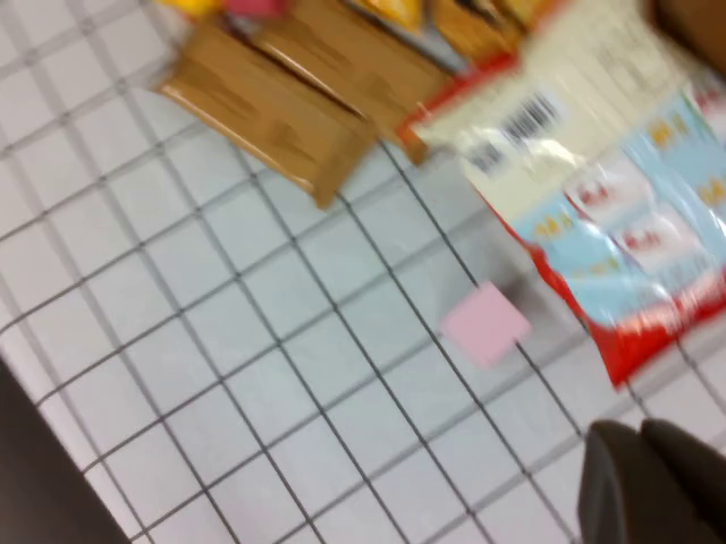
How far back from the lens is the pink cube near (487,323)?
Roughly 38.0 cm from the viewpoint.

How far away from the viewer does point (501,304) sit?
It's about 38.1 cm away.

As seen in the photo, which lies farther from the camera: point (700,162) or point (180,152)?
I think point (180,152).

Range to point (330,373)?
Looks like 41.0 cm.

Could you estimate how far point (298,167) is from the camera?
Somewhere near 40.8 cm.

